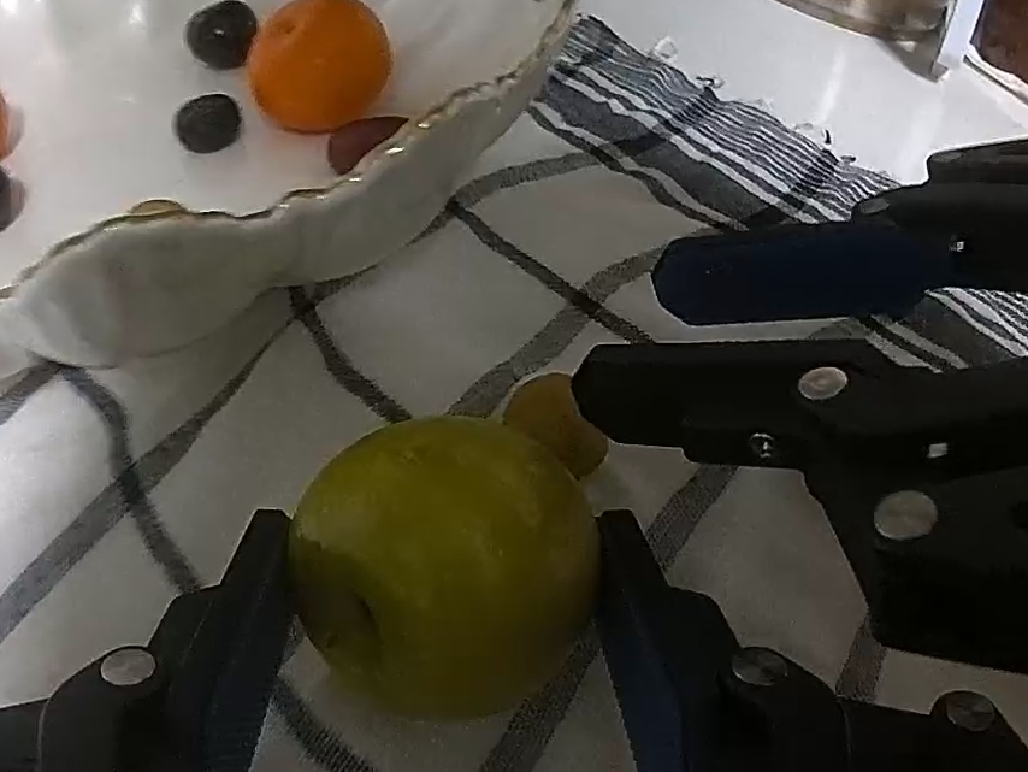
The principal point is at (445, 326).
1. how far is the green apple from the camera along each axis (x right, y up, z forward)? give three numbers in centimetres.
(0.1, -2.7, 9.4)
